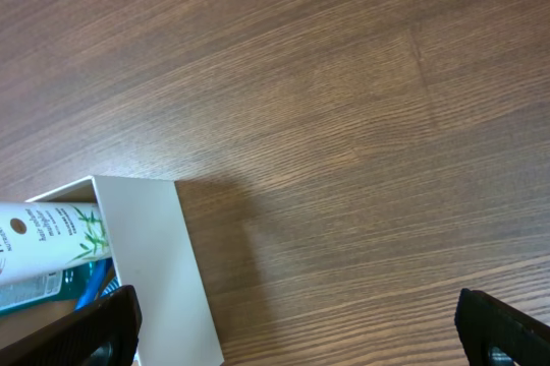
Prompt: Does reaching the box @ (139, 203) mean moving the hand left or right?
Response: left

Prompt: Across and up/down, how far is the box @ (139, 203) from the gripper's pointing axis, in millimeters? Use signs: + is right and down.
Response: [-141, 59]

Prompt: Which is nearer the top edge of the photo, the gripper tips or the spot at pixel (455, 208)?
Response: the spot at pixel (455, 208)

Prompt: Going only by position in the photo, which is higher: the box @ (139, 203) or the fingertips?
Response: the box @ (139, 203)

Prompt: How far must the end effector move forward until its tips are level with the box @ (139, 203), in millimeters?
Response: 169

